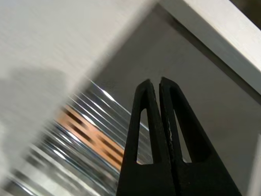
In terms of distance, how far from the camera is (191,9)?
1.294 feet

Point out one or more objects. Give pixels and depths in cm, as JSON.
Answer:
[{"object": "countertop", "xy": [28, 26], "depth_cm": 27.1}]

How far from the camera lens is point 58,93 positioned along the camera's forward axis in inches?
9.96

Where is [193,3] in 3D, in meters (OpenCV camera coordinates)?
(0.100, -0.150, 0.394)

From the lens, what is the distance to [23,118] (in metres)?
0.232

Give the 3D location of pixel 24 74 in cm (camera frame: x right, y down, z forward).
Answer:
(-10.4, -2.3, 24.9)

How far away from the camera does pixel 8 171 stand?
21.7 centimetres

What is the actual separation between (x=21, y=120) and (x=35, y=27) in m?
0.105

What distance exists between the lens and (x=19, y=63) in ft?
0.824

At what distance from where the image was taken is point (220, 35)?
39.7 cm

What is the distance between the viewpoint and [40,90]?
0.248 meters

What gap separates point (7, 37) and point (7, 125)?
93mm

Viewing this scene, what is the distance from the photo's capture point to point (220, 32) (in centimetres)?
39.6
